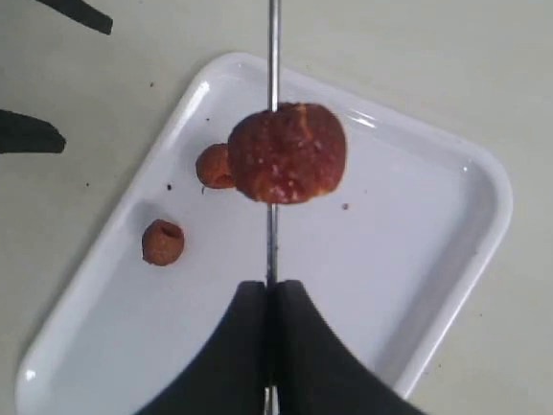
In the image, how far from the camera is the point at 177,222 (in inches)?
10.90

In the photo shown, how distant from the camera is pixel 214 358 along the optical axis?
8.2cm

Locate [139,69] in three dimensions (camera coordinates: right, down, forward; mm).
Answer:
(-95, -96, 324)

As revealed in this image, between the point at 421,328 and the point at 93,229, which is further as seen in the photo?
the point at 93,229

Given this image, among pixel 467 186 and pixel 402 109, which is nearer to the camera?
pixel 467 186

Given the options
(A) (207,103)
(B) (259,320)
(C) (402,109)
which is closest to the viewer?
(B) (259,320)

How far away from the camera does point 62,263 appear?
1.026ft

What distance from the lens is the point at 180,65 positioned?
0.31m

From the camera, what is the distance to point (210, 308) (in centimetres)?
25.5

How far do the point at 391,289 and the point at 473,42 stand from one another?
125 millimetres

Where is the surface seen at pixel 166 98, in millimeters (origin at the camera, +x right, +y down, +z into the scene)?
(-73, -72, 307)

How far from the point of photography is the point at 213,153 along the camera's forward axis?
25.0 cm

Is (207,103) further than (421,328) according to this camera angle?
Yes

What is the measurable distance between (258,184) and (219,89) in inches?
7.95

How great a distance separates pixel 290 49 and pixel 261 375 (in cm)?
22.6

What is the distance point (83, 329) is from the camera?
28.8cm

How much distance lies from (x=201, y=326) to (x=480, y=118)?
0.17 m

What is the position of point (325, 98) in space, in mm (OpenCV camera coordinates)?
(26, -58, 248)

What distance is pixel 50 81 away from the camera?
364mm

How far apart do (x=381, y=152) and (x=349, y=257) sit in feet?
0.18

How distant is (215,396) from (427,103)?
0.20m

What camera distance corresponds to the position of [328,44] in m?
0.26

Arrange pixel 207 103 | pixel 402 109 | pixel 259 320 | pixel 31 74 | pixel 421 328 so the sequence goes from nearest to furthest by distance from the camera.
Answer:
pixel 259 320
pixel 421 328
pixel 402 109
pixel 207 103
pixel 31 74
